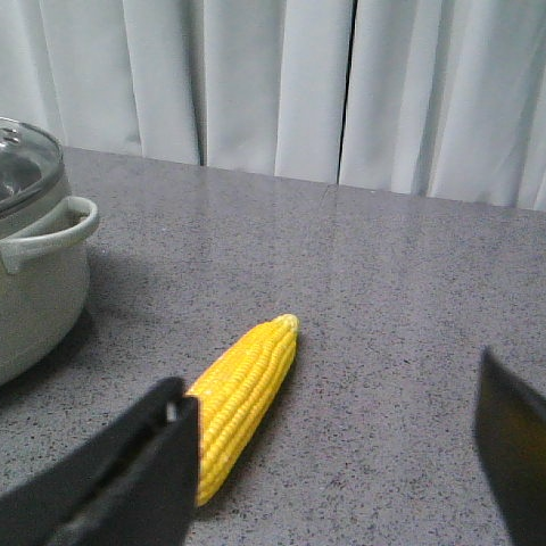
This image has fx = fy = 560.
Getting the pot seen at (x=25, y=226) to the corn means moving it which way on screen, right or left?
Right.
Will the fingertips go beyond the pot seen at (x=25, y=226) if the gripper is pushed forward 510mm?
Yes.
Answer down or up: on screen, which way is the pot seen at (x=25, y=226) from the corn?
Up.
